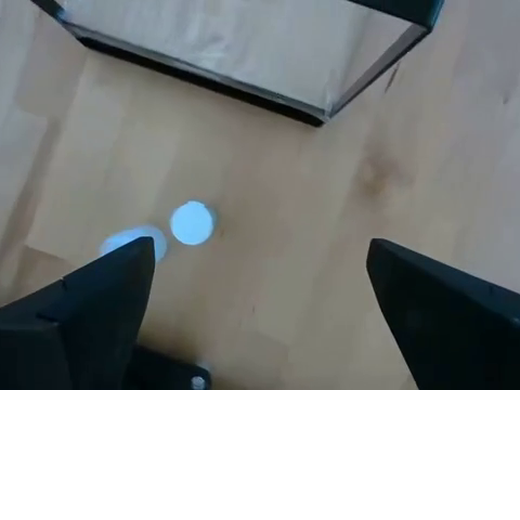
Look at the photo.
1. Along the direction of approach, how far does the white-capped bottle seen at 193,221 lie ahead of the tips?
Approximately 10.8 cm.
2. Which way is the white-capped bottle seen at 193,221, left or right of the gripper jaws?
My answer: left.
